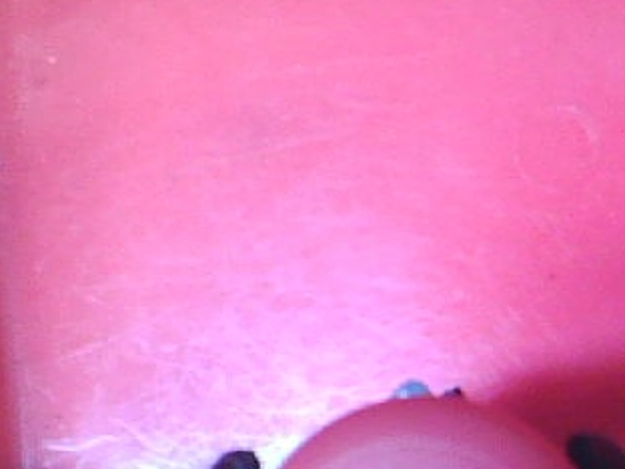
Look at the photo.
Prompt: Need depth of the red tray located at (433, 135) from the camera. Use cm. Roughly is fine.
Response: Approximately 19 cm.

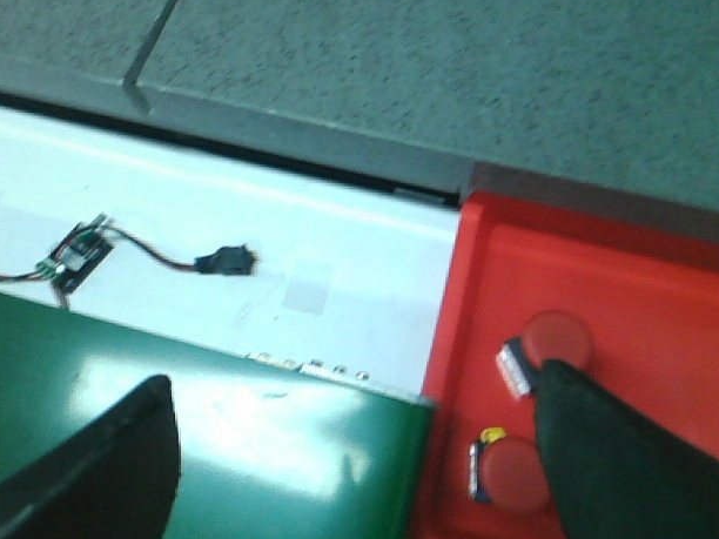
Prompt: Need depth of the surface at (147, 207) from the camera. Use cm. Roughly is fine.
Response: Approximately 45 cm.

